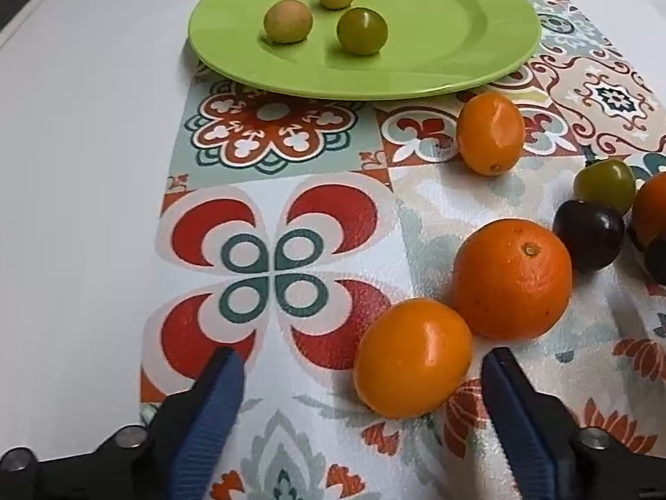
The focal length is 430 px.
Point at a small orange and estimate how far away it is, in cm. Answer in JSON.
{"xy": [413, 359], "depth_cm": 11.2}
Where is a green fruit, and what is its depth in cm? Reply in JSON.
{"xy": [604, 186], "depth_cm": 15.1}
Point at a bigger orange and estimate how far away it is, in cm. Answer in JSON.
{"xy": [510, 278], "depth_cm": 11.9}
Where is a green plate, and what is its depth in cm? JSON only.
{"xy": [437, 48], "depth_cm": 22.8}
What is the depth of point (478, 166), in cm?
16.9
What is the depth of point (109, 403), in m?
0.126
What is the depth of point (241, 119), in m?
0.203
